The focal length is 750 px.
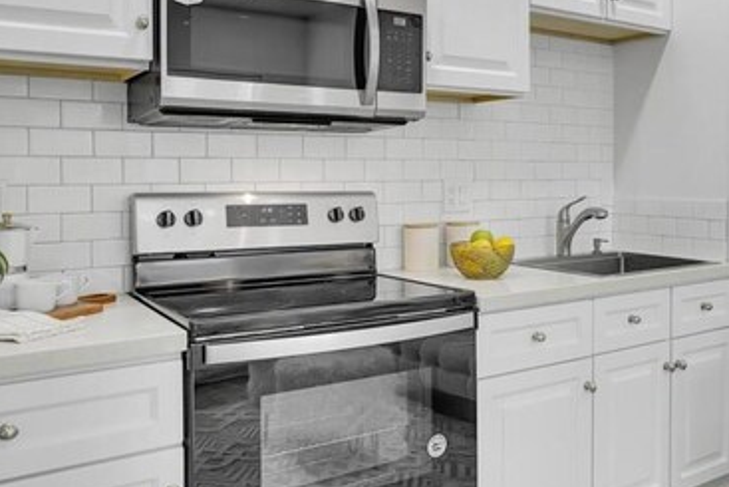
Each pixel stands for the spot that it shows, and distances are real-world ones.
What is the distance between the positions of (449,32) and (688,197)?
1239 mm

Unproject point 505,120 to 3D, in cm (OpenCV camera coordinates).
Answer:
(56, -49, 287)

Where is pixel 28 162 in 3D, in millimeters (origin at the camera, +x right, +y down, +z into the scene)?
(-871, -219, 2078)

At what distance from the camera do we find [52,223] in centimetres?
211

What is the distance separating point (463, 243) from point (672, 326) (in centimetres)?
82

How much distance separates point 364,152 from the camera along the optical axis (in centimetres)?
256

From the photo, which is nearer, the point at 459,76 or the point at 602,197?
the point at 459,76

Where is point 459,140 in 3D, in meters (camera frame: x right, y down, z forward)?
(0.36, -0.39, 2.77)

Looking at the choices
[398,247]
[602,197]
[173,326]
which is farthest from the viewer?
[602,197]

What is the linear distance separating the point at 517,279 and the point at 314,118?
0.82 meters

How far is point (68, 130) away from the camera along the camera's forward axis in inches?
83.4

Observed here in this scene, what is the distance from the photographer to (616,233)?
316 centimetres

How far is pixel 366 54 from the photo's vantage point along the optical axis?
2.12m

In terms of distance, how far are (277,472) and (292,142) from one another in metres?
1.06

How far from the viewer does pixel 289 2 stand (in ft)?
6.63

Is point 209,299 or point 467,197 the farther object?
point 467,197

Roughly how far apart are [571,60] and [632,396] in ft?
4.60

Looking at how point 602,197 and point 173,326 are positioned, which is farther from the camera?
point 602,197

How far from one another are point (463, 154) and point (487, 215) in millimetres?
262

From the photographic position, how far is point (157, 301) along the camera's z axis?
81.5 inches

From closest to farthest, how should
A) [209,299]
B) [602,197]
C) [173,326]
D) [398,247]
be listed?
[173,326] → [209,299] → [398,247] → [602,197]

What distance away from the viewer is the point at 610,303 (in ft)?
7.74

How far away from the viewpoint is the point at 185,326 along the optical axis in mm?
1700
